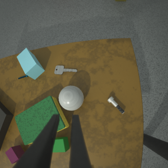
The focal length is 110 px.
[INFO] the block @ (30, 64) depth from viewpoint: 22.7 centimeters
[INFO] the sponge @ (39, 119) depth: 19.9 centimeters
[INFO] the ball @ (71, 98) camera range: 18.3 centimeters
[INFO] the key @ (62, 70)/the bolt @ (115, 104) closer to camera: the bolt
